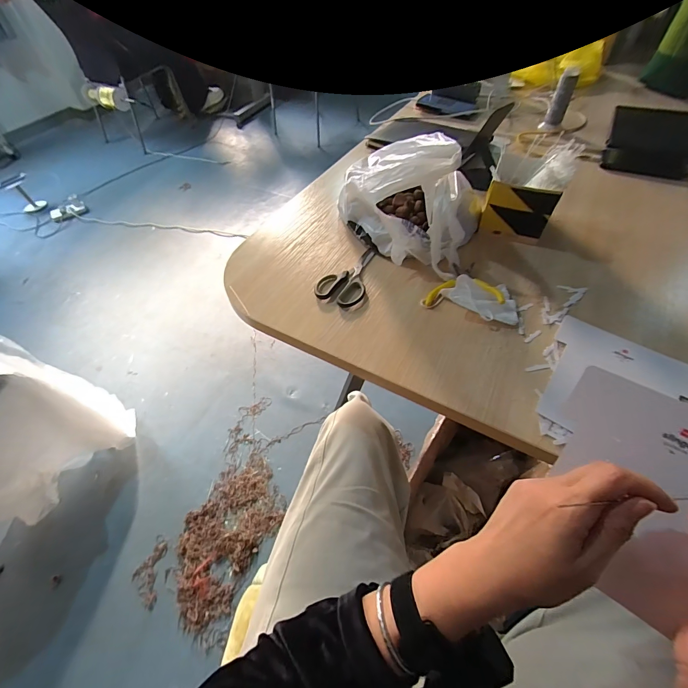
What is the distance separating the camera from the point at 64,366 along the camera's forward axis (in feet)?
4.39

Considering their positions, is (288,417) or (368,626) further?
(288,417)

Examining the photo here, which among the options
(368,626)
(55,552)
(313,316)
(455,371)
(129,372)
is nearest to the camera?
(368,626)

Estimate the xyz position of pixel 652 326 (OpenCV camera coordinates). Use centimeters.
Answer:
(44.1, -2.5, 49.3)

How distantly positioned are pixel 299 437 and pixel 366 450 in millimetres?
670

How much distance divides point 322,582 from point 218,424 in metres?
0.89

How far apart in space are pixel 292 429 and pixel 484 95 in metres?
1.20

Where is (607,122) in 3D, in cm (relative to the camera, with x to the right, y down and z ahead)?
(68.2, -57.1, 89.0)

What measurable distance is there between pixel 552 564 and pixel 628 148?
1.11m

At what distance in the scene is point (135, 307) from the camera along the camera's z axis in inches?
63.05

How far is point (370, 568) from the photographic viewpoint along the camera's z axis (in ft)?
1.53

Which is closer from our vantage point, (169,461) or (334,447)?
(334,447)

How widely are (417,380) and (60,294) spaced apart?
1.96m

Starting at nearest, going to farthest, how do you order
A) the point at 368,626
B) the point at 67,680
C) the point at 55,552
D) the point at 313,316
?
1. the point at 368,626
2. the point at 313,316
3. the point at 67,680
4. the point at 55,552

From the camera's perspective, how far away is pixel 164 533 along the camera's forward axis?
3.387 feet

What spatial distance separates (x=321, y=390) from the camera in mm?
1320

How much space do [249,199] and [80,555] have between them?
1.91 metres

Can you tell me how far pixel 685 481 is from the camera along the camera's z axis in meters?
0.28

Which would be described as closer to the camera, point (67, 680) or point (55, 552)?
point (67, 680)

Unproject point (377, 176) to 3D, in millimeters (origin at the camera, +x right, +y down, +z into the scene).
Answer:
(49, -242, 498)

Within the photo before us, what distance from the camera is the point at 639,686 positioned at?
0.41m

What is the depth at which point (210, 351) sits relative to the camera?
145.2 cm

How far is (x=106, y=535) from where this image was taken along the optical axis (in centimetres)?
104.3
